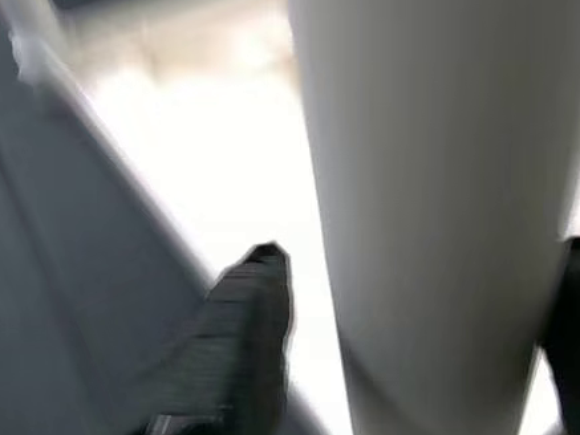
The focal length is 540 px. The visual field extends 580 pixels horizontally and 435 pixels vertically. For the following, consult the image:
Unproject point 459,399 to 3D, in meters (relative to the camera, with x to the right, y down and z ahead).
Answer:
(0.026, 0.028, 0.081)

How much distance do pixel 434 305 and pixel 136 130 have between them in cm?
34.8

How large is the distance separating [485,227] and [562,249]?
0.059ft

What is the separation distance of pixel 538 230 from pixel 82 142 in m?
0.434

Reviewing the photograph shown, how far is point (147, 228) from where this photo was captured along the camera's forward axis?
356 mm

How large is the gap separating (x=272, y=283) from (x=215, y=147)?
0.281 metres

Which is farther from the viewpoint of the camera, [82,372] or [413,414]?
[82,372]

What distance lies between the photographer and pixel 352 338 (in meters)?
0.081

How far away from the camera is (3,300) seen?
32.8 cm

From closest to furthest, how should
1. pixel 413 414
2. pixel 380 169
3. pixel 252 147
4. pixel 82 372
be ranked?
pixel 380 169 → pixel 413 414 → pixel 82 372 → pixel 252 147

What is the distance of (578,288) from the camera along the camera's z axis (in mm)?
76

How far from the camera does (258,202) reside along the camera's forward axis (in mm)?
310

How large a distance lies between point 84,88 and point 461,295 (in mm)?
433

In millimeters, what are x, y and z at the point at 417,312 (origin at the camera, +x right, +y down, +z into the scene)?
(17, 13, 70)

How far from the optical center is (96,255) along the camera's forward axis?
0.345 metres

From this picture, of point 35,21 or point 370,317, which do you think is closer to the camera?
point 370,317

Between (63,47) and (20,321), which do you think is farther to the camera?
(63,47)

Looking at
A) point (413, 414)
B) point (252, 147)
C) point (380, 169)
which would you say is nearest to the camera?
point (380, 169)

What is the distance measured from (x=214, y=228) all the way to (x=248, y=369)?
0.751 ft

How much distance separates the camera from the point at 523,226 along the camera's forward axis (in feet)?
0.200

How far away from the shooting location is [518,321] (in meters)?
0.072

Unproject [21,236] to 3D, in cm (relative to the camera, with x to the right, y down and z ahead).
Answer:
(-17.6, 1.3, 36.8)

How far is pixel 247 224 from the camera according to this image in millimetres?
297
